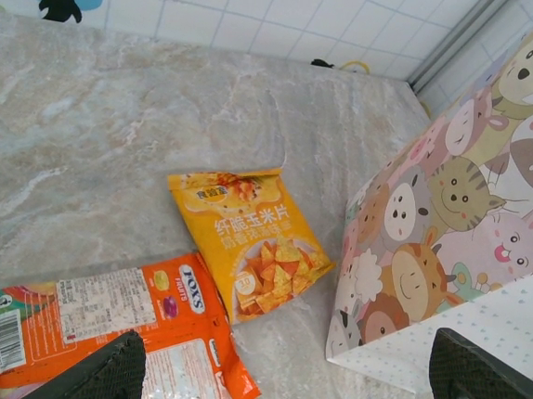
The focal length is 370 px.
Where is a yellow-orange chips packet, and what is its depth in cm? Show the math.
Position in the image: (264, 255)
Opposite edges: (226, 173), (286, 301)
Size in pixels = sqrt((286 - 226)^2 + (301 - 173)^2) = 141 px
True size ≈ 14.1 cm
Distance = focal length * true size / size in pixels = 370 * 14.1 / 141 = 37.0 cm
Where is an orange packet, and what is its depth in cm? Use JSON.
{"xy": [47, 325], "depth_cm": 23.6}
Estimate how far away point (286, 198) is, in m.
0.40
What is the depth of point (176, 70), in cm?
44.1
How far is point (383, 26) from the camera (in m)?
0.60
